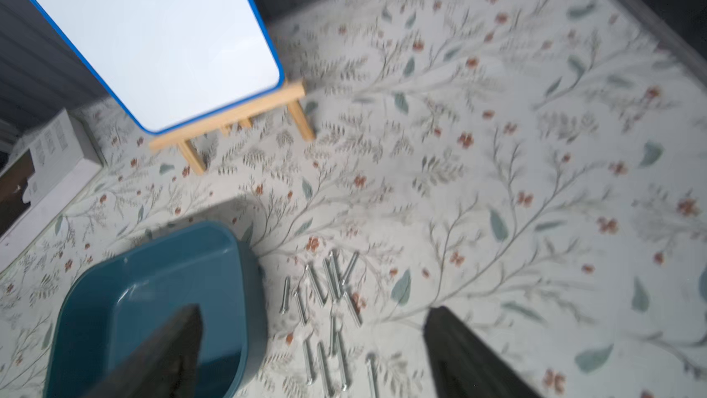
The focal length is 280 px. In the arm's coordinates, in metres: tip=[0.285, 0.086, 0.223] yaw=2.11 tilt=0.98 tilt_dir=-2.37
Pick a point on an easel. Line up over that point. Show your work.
Easel: pixel (290, 92)
Where the gripper would land: (390, 318)
Gap right in the picture ≈ -0.078 m
Gap up in the picture ≈ 0.211 m
Picture right, in the arm's axes = (cos(yaw), sin(yaw)) = (cos(2.11), sin(2.11)) = (-0.513, 0.858)
Picture up, in the arm's axes = (-sin(yaw), cos(yaw)) = (-0.858, -0.513)
Move = gap right * picture right + gap up * picture up = -0.078 * (-0.513, 0.858) + 0.211 * (-0.858, -0.513) = (-0.141, -0.175) m
Goal = tip + move = (0.285, 0.086) + (-0.141, -0.175) = (0.144, -0.089) m
Distance to move = sqrt((-0.141)^2 + (-0.175)^2) = 0.225 m
Lined up before moving (within 0.02 m)? 0.225 >= 0.02, so no
